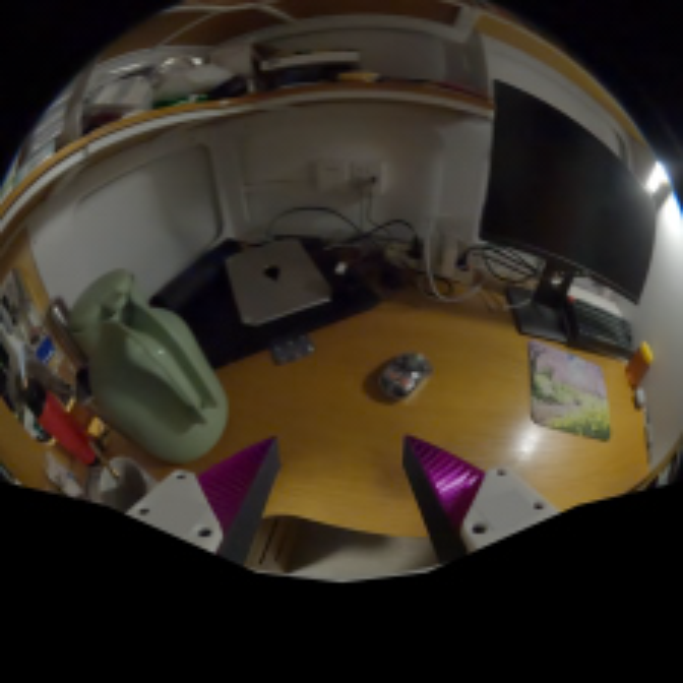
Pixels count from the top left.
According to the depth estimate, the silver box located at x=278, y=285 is twenty-one inches from the camera.
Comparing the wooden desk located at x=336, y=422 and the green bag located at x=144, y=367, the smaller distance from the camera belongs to the green bag.
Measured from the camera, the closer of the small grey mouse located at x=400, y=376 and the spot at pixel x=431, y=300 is the small grey mouse located at x=400, y=376.
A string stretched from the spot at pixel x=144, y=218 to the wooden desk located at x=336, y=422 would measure twenty-four inches.
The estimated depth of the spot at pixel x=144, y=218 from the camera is seventeen inches.
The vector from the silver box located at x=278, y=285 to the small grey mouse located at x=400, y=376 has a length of twelve inches.
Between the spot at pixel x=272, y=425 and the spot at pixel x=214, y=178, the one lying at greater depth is the spot at pixel x=214, y=178.
